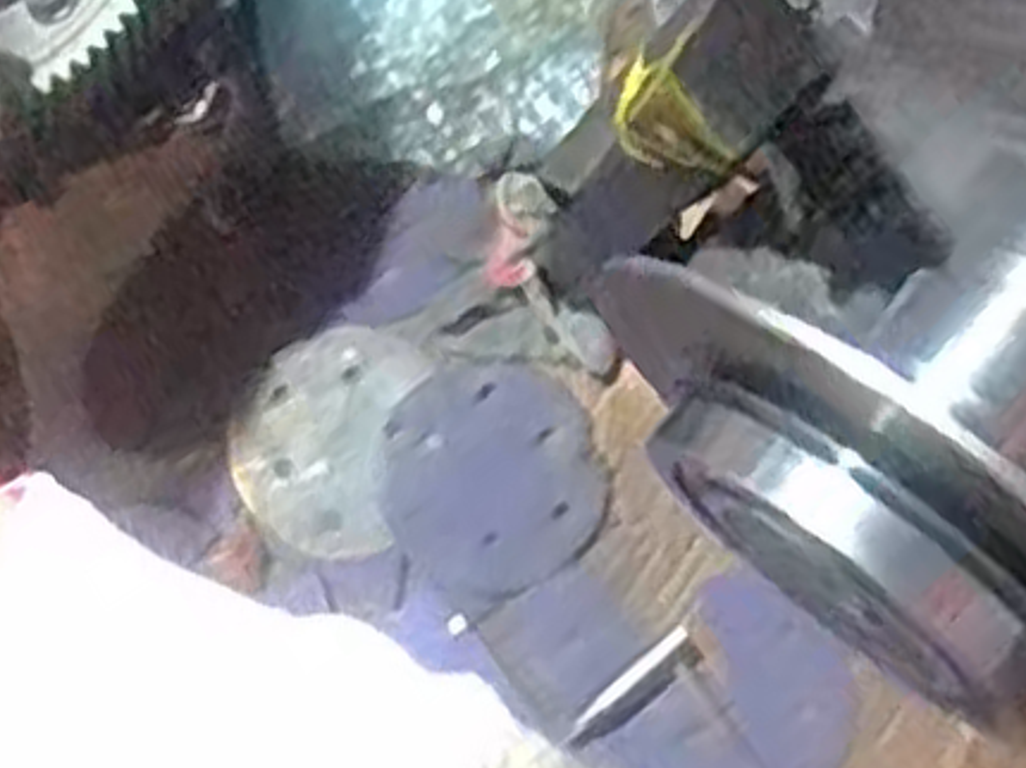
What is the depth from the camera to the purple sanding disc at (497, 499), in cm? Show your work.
Edge pixels: (495, 362), (495, 604)
Physical span across the view ≈ 12.8 cm
Span in pixels = 604 − 362 = 242 px
Focal length ≈ 1560 px
Distance from the camera = focal length × physical span ÷ span in pixels = 1560 × 12.8 ÷ 242 = 82.5 cm
